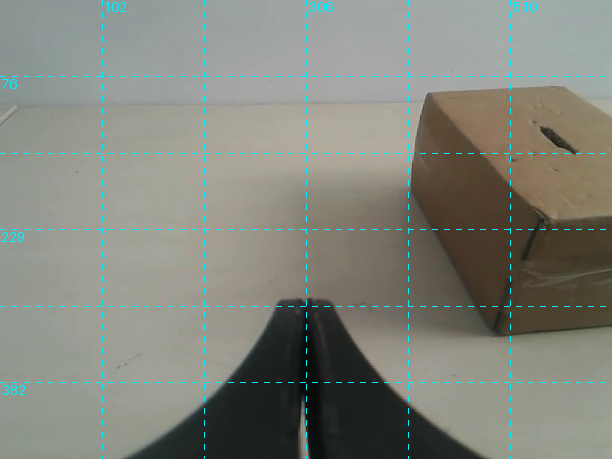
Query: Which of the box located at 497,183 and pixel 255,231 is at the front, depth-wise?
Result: The box located at 497,183
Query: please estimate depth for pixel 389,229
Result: Approximately 437 millimeters
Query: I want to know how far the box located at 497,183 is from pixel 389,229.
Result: Approximately 132 millimeters
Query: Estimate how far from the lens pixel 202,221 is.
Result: Approximately 447 millimeters
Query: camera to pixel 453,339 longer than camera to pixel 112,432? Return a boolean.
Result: True
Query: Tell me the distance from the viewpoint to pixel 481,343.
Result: Approximately 330 millimeters
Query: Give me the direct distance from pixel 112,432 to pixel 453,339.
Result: Approximately 228 millimeters
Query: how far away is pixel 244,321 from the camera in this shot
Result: Approximately 346 millimeters
